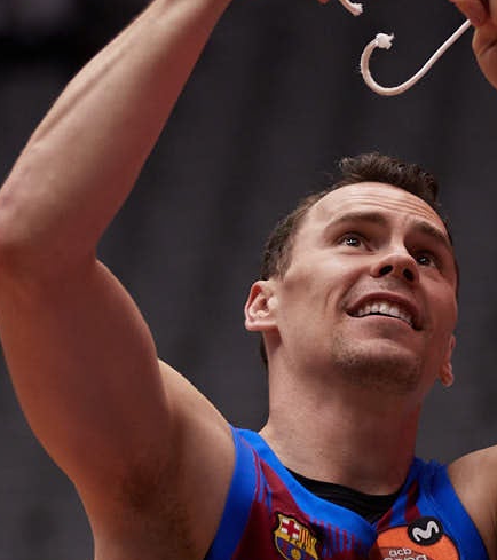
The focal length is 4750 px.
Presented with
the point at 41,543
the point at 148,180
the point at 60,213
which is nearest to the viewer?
the point at 60,213

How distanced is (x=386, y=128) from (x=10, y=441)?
128 inches

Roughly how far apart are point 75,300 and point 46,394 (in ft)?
0.48

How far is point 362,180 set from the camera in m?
7.55

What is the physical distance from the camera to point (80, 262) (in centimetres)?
626

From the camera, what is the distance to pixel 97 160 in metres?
6.23

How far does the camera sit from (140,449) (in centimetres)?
651

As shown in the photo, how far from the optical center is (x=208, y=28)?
650 cm

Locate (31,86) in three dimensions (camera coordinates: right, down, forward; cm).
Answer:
(-125, -112, 2744)

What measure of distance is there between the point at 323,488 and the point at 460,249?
17.1 metres

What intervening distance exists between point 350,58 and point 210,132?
106cm

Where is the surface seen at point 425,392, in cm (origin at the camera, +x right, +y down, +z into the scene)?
(27, 17, 717)

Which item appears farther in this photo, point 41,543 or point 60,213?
point 41,543

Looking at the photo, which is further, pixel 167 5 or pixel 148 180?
pixel 148 180

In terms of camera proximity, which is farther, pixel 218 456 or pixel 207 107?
pixel 207 107

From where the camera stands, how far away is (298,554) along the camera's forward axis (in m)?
6.83

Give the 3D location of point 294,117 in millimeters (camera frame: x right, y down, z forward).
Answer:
(256, -898, 26212)

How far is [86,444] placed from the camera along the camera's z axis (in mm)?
6414

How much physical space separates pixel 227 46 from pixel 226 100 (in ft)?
2.84

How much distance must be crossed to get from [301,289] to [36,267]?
106 cm

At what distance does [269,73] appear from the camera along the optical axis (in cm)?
2707

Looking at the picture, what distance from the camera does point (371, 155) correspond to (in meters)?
7.68

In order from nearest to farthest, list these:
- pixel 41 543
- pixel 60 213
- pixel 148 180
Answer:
pixel 60 213 → pixel 41 543 → pixel 148 180
